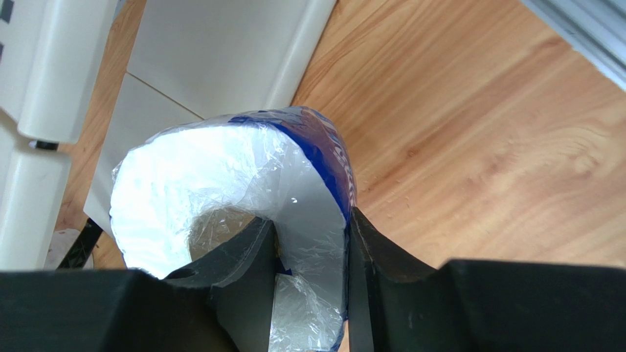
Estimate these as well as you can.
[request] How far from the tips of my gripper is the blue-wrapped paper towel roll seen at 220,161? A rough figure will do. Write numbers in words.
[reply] Five centimetres.
